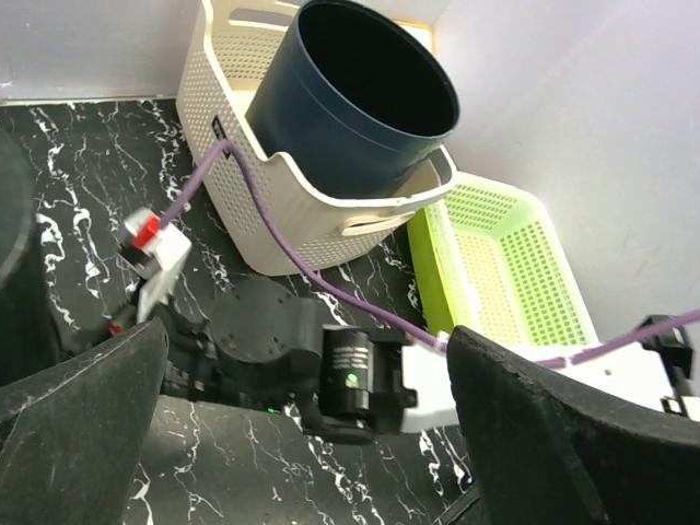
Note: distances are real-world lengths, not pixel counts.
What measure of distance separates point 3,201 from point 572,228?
84.7cm

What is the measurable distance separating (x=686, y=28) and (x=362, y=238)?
54.2 centimetres

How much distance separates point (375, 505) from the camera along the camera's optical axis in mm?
560

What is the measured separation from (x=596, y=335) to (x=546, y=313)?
11.5cm

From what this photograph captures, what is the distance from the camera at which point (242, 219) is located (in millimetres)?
595

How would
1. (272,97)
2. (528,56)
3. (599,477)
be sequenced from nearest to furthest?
(599,477)
(272,97)
(528,56)

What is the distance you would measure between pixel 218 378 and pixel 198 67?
0.436 m

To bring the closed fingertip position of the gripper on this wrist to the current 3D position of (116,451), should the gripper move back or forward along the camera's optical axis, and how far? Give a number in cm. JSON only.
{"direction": "back", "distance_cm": 4.2}

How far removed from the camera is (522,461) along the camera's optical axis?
96mm

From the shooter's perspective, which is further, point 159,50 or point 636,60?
point 636,60

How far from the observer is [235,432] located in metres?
0.515

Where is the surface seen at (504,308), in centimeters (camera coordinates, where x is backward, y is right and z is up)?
(-85.1, 26.9, -8.1)

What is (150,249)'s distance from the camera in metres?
0.303

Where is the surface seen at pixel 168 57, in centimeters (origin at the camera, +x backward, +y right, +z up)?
(-67.7, -26.7, 30.3)

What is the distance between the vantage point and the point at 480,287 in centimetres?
84.6

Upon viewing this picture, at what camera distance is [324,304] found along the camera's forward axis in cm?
66.8

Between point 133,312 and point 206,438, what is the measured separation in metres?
0.236

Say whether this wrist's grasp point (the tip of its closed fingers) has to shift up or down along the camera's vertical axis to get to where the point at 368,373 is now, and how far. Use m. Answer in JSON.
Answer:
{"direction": "down", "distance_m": 0.060}

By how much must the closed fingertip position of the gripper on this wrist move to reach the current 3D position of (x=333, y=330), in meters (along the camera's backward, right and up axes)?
(-0.214, 0.001, -0.032)

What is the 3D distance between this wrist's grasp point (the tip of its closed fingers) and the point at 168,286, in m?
0.222

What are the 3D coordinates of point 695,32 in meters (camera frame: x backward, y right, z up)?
(-0.691, 0.474, 0.318)

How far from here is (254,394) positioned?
316 millimetres

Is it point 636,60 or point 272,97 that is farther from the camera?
point 636,60

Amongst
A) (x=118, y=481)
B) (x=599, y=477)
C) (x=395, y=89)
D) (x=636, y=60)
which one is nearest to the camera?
(x=599, y=477)

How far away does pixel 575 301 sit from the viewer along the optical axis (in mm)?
806

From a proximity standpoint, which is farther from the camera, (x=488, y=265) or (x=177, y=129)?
(x=488, y=265)

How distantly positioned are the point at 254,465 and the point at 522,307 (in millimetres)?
559
